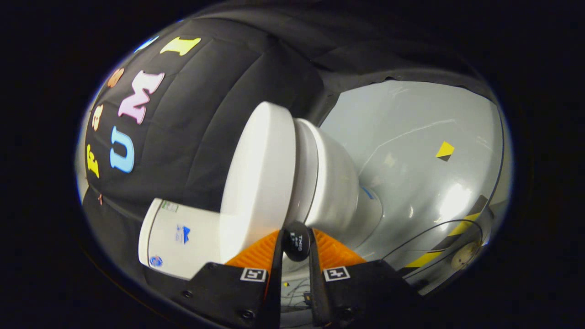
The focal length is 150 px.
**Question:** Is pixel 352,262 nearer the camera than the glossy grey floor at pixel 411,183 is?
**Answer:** yes

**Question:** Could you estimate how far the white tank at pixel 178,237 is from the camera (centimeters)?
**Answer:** Looks like 28.2 cm.

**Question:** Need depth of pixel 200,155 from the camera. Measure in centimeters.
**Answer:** Roughly 66.4 cm from the viewpoint.

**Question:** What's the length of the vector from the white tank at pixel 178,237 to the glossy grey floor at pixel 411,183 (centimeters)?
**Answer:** That's roughly 64.0 cm.

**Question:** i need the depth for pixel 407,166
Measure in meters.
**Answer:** Close to 0.307 m.

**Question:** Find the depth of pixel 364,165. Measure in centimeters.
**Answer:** The camera is 42.8 cm from pixel 364,165.

